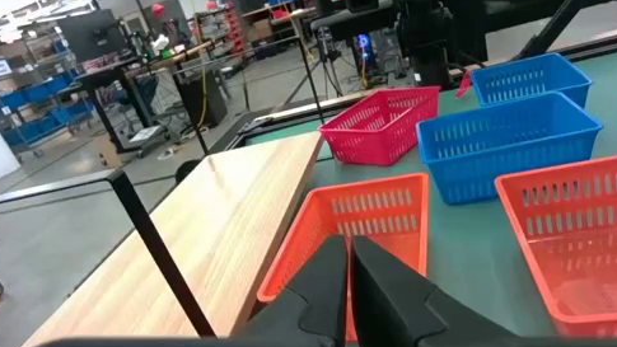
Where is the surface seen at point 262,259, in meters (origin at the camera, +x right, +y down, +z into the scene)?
(-0.045, 0.084, 0.400)

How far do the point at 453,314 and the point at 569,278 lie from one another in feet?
1.037

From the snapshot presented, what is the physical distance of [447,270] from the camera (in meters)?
0.360

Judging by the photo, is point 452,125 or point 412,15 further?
point 412,15

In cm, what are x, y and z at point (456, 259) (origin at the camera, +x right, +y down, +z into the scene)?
(13.3, 7.8, 36.8)

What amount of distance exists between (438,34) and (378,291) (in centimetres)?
71.0

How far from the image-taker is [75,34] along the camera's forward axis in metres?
3.350

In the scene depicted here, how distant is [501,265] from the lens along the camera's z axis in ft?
1.134

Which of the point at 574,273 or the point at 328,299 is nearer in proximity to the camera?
the point at 328,299

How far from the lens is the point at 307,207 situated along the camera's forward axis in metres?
0.409

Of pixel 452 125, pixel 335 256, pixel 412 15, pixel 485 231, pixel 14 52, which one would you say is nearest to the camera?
pixel 335 256

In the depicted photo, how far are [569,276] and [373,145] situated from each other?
30.5 centimetres

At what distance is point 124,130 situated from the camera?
12.296ft

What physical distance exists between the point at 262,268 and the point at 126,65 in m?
3.620

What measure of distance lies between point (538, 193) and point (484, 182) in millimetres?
75

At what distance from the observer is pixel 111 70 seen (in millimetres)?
3480

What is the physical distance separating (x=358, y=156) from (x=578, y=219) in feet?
1.011

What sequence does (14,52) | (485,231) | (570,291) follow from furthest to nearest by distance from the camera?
(14,52) > (485,231) > (570,291)

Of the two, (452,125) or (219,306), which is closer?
(219,306)

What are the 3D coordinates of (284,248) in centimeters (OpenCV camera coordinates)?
(-2.1, 6.6, 36.0)

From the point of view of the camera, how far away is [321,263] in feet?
0.284

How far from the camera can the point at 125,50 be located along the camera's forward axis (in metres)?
3.610

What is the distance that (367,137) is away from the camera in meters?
0.573
